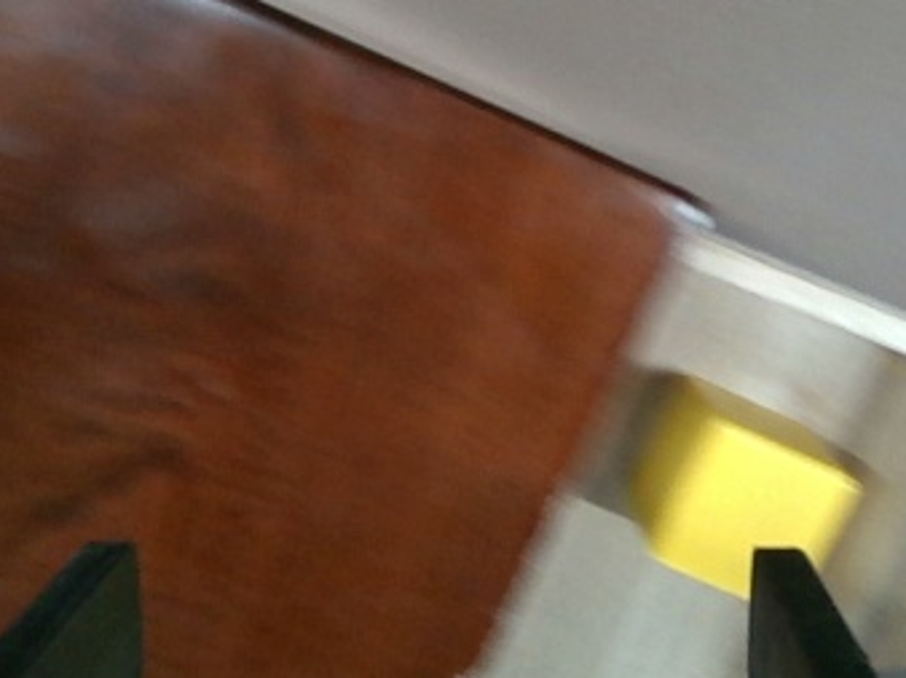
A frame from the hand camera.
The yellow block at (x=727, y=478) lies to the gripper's right.
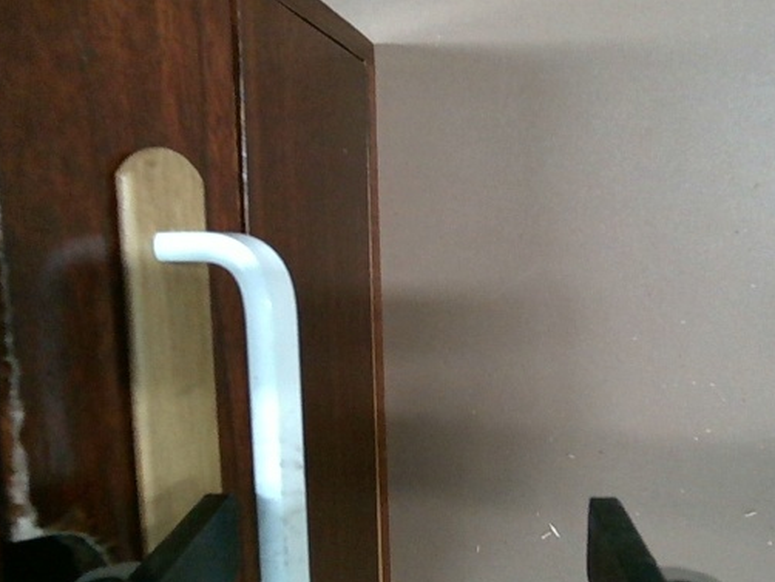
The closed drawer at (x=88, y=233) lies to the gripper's left.
